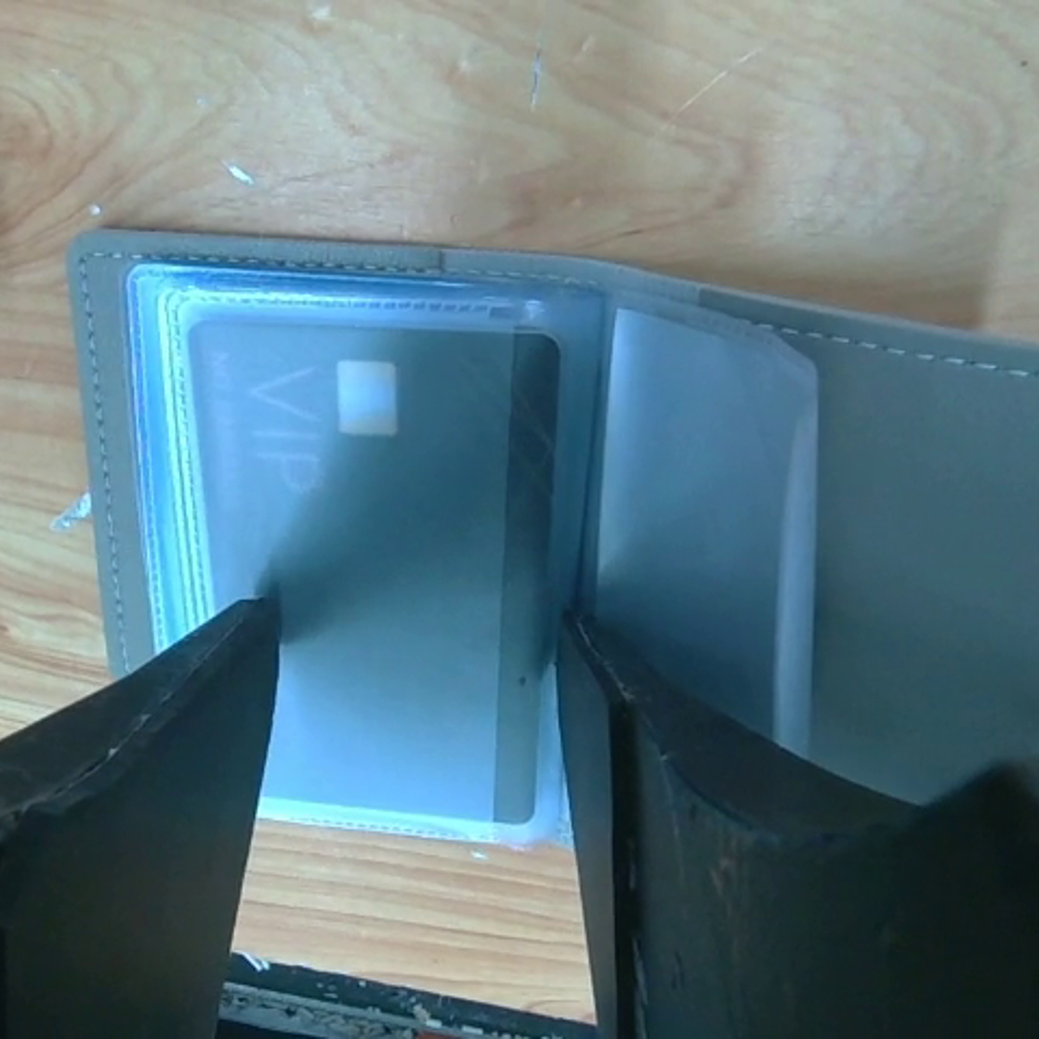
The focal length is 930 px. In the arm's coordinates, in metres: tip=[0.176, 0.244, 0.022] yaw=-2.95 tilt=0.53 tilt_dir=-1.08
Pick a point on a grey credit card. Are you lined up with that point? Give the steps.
Grey credit card: pixel (373, 438)
Going straight down, the gripper lands at: (412, 626)
Error right in the picture ≈ -0.004 m
Error up in the picture ≈ 0.032 m
Picture right, in the arm's axes = (cos(yaw), sin(yaw)) = (cos(-2.95), sin(-2.95)) = (-0.982, -0.190)
Picture up, in the arm's axes = (-sin(yaw), cos(yaw)) = (0.190, -0.982)
Move = error right · picture right + error up · picture up = -0.004 · (-0.982, -0.190) + 0.032 · (0.190, -0.982) = (0.010, -0.031) m
Goal = tip + move = (0.176, 0.244) + (0.010, -0.031) = (0.186, 0.213) m
Length of the move = √(0.010² + (-0.031)²) = 0.033 m
Lined up (within 0.02 m)? 0.033 ≥ 0.02, so no
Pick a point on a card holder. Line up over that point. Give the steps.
Card holder: pixel (895, 518)
Going straight down, the gripper lands at: (412, 626)
Error right in the picture ≈ 0.064 m
Error up in the picture ≈ 0.030 m
Picture right, in the arm's axes = (cos(yaw), sin(yaw)) = (cos(-2.95), sin(-2.95)) = (-0.982, -0.190)
Picture up, in the arm's axes = (-sin(yaw), cos(yaw)) = (0.190, -0.982)
Move = error right · picture right + error up · picture up = 0.064 · (-0.982, -0.190) + 0.030 · (0.190, -0.982) = (-0.057, -0.042) m
Goal = tip + move = (0.176, 0.244) + (-0.057, -0.042) = (0.119, 0.202) m
Length of the move = √((-0.057)² + (-0.042)²) = 0.071 m
Already lined up (within 0.02 m)? 0.071 ≥ 0.02, so no
